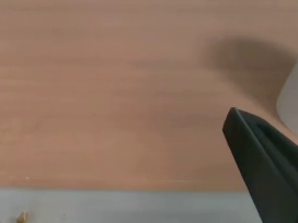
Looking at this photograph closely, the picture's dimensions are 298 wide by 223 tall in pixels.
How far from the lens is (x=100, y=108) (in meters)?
0.466

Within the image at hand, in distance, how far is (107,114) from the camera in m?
0.460

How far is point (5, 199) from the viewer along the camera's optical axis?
0.378 metres

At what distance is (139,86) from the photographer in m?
0.516

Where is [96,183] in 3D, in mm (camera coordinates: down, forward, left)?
(76, 374, 55)

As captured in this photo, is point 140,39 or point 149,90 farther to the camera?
point 140,39

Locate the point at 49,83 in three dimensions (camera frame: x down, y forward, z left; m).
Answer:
(-0.041, 0.495, 0.141)

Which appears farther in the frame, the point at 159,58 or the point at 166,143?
the point at 159,58

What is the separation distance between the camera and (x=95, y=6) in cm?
72.1

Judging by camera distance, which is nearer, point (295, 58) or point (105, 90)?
point (105, 90)

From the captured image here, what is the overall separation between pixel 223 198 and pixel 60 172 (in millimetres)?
191

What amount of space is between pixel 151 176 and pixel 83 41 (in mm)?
302

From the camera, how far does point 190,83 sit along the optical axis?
0.539 metres

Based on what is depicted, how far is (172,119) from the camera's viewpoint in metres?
0.469

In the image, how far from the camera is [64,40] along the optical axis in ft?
1.951

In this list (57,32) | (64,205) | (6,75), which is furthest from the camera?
(57,32)

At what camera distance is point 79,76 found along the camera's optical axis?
0.519 m

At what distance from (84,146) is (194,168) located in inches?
4.90

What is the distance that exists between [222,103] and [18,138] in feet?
0.904

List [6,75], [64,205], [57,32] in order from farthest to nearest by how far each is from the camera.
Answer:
[57,32]
[6,75]
[64,205]

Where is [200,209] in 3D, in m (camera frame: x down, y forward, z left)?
(0.118, 0.443, -0.059)

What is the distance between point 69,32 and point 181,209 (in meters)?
0.363

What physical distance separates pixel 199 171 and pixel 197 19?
39.6 centimetres
